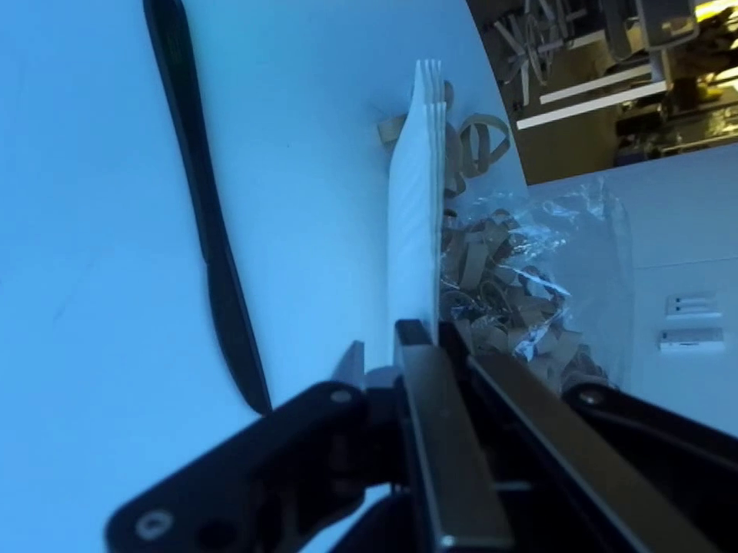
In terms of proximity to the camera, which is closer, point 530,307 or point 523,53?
point 530,307

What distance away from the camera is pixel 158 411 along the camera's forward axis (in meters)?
0.198

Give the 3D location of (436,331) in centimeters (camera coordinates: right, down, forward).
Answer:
(1.8, 1.5, 15.7)

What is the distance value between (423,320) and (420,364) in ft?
0.092

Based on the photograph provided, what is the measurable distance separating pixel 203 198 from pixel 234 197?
0.068 feet

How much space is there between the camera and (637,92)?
13.211 ft

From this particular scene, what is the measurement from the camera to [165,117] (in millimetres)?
217

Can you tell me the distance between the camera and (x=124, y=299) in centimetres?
19.1

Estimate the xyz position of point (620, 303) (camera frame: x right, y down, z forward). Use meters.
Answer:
(0.169, 0.018, 0.394)

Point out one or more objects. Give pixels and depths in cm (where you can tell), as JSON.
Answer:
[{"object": "plates", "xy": [417, 222]}, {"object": "black knife", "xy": [209, 208], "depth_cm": 22.7}]

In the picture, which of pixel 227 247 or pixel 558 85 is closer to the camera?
pixel 227 247

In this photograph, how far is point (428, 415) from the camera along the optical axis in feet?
0.348

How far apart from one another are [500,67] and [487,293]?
4.090 m

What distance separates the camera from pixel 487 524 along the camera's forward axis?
7.5 centimetres

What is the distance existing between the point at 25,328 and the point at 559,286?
0.315 m

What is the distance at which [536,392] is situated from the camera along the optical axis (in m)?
0.122

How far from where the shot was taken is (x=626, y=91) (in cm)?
408.2

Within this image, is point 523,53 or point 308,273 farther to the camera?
point 523,53
